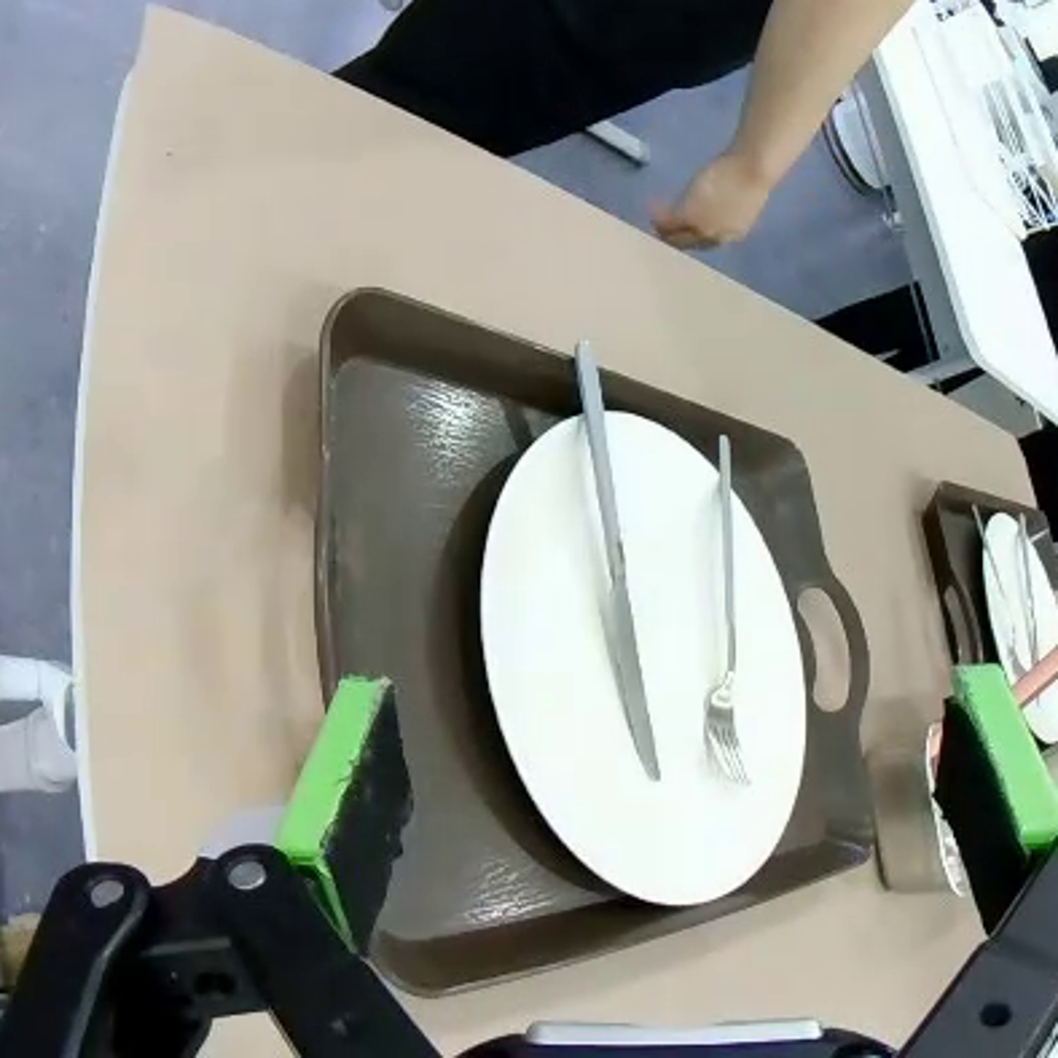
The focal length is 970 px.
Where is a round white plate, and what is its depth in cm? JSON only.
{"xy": [541, 680], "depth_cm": 41.5}
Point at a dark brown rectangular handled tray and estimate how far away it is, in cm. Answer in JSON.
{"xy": [398, 444], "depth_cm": 41.7}
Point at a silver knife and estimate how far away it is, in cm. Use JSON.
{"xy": [618, 575], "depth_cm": 47.1}
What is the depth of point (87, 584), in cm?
28.8
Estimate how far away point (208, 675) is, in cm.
31.4
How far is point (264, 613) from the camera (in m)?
0.341
